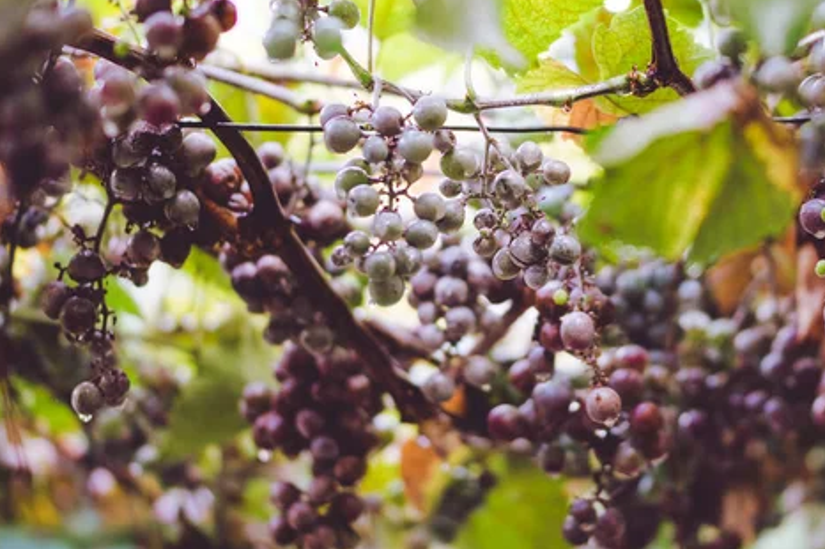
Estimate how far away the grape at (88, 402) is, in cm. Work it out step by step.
Endpoints: (86, 380), (86, 423)
Actual span ≈ 2.3 cm
Span in the image = 423 − 380 = 43 px
Focal length ≈ 910 px
Distance from the camera = focal length × actual span ÷ span in the image = 910 × 2.3 ÷ 43 = 48.7 cm
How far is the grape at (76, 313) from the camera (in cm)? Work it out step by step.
Endpoints: (78, 295), (78, 335)
Actual span ≈ 2.2 cm
Span in the image = 335 − 295 = 40 px
Distance from the camera = focal length × actual span ÷ span in the image = 910 × 2.2 ÷ 40 = 50.1 cm
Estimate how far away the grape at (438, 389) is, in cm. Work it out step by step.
Endpoints: (428, 376), (450, 398)
Actual span ≈ 2.2 cm
Span in the image = √((450 − 428)² + (398 − 376)²) = 31 px
Distance from the camera = focal length × actual span ÷ span in the image = 910 × 2.2 ÷ 31 = 64.6 cm
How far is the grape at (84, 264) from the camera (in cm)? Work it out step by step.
Endpoints: (66, 270), (106, 270)
Actual span ≈ 2.2 cm
Span in the image = 106 − 66 = 40 px
Distance from the camera = focal length × actual span ÷ span in the image = 910 × 2.2 ÷ 40 = 50.1 cm
